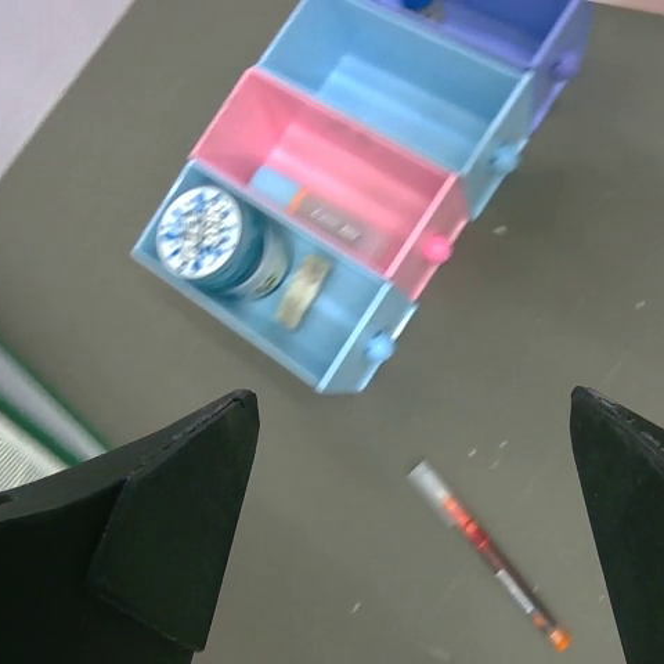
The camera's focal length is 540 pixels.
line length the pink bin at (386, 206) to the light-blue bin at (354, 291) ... 0.07m
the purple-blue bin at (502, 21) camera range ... 0.40m
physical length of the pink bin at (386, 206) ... 0.18m
